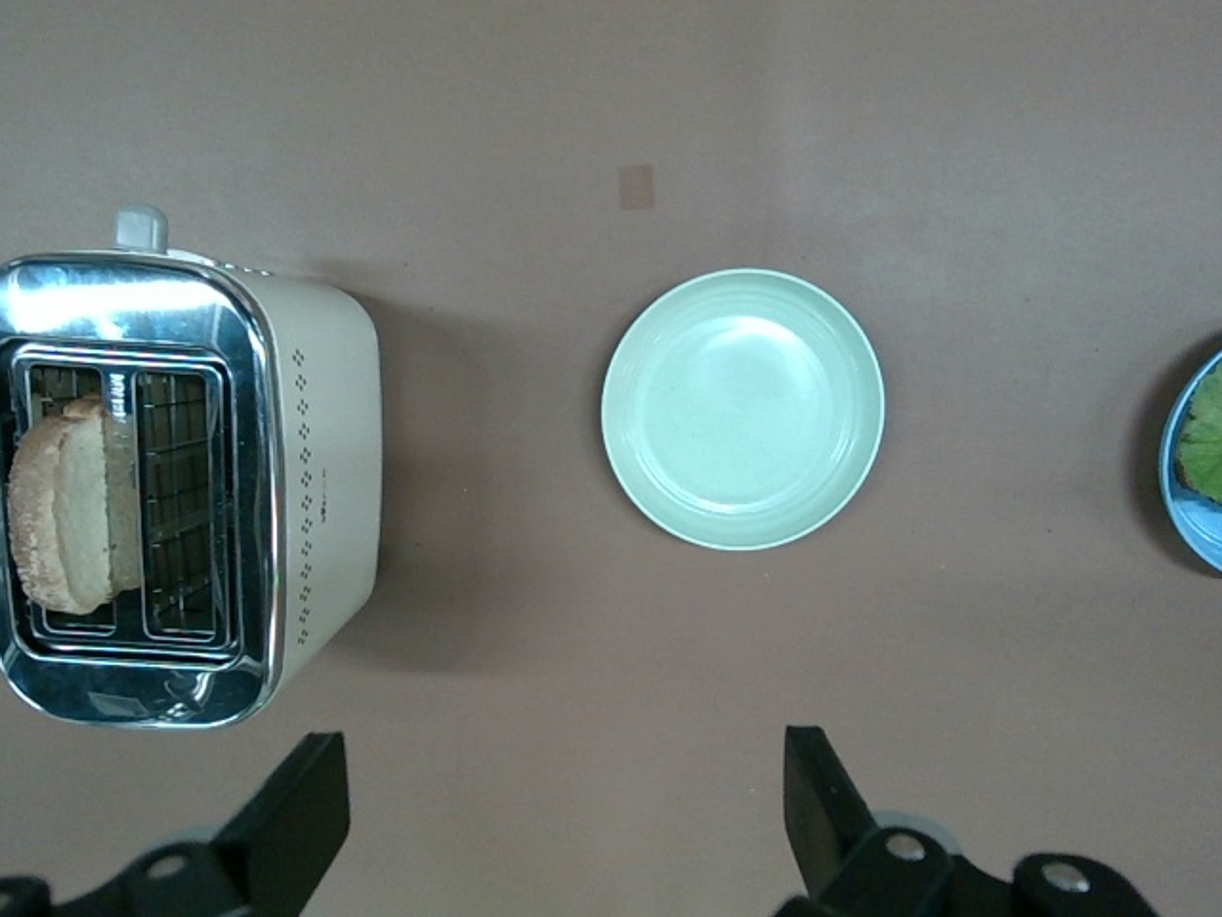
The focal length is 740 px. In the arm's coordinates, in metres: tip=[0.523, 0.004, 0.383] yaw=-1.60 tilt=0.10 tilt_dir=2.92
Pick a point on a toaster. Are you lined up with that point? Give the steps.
Toaster: pixel (235, 373)
Spot straight below the gripper: (612, 460)
Gap right in the image: about -0.178 m
Gap up in the image: about 0.074 m
Image right, in the arm's axes = (cos(yaw), sin(yaw)) = (cos(-1.60), sin(-1.60)) = (-0.029, -1.000)
Image up, in the arm's axes = (-sin(yaw), cos(yaw)) = (1.000, -0.029)
Move = gap right * image right + gap up * image up = -0.178 * (-0.029, -1.000) + 0.074 * (1.000, -0.029) = (0.079, 0.176) m
New position = tip + move = (0.523, 0.004) + (0.079, 0.176) = (0.602, 0.180) m
Length of the move = sqrt(0.079^2 + 0.176^2) = 0.193 m
Lined up (within 0.02 m)? 0.193 >= 0.02, so no
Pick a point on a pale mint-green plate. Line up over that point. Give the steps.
Pale mint-green plate: pixel (745, 383)
Spot straight below the gripper: (612, 460)
Gap right in the image: about 0.097 m
Gap up in the image: about 0.051 m
Image right, in the arm's axes = (cos(yaw), sin(yaw)) = (cos(-1.60), sin(-1.60)) = (-0.029, -1.000)
Image up, in the arm's axes = (-sin(yaw), cos(yaw)) = (1.000, -0.029)
Move = gap right * image right + gap up * image up = 0.097 * (-0.029, -1.000) + 0.051 * (1.000, -0.029) = (0.048, -0.098) m
New position = tip + move = (0.523, 0.004) + (0.048, -0.098) = (0.571, -0.094) m
Length of the move = sqrt(0.048^2 + (-0.098)^2) = 0.109 m
Lined up to begin with (within 0.02 m)? 0.109 >= 0.02, so no
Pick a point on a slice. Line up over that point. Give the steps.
Slice: pixel (73, 505)
Spot straight below the gripper: (612, 460)
Gap right in the image: about -0.246 m
Gap up in the image: about 0.017 m (measured parallel to the ground, though from here the point appears below the landing spot)
Image right, in the arm's axes = (cos(yaw), sin(yaw)) = (cos(-1.60), sin(-1.60)) = (-0.029, -1.000)
Image up, in the arm's axes = (-sin(yaw), cos(yaw)) = (1.000, -0.029)
Move = gap right * image right + gap up * image up = -0.246 * (-0.029, -1.000) + 0.017 * (1.000, -0.029) = (0.024, 0.246) m
New position = tip + move = (0.523, 0.004) + (0.024, 0.246) = (0.547, 0.250) m
Length of the move = sqrt(0.024^2 + 0.246^2) = 0.247 m
Lined up to begin with (within 0.02 m)? 0.247 >= 0.02, so no
